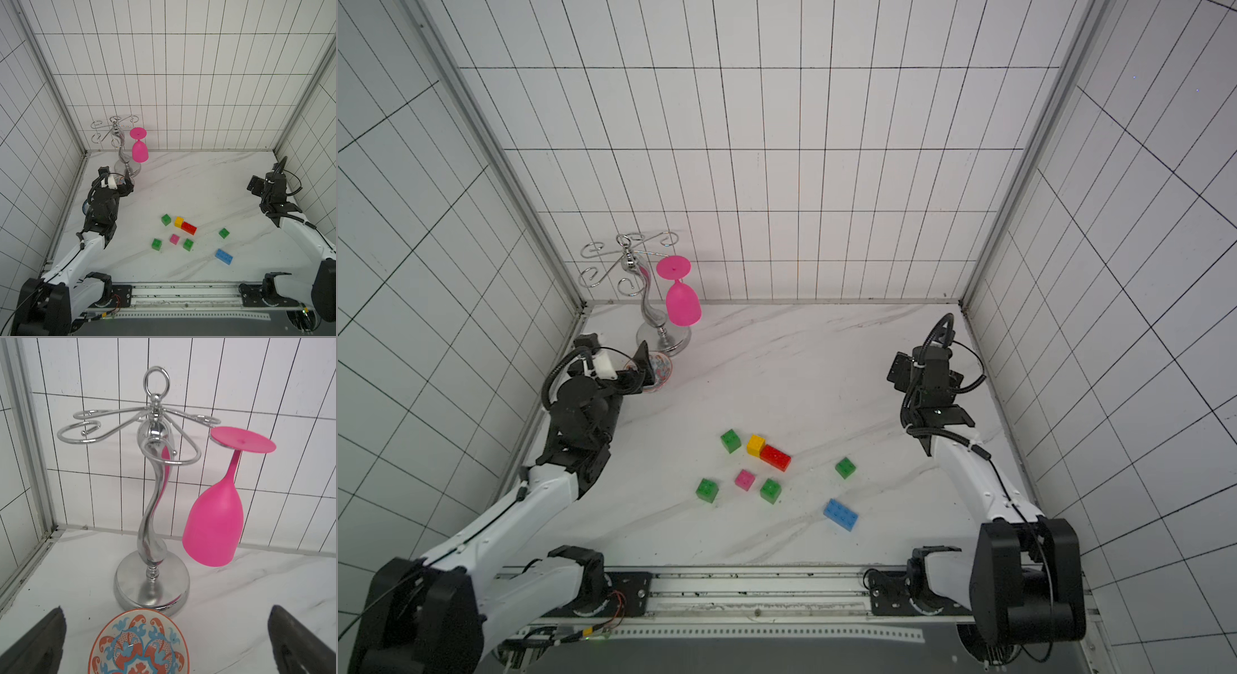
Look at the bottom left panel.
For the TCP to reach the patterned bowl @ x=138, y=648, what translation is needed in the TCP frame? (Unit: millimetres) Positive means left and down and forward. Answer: [+28, +228, +113]
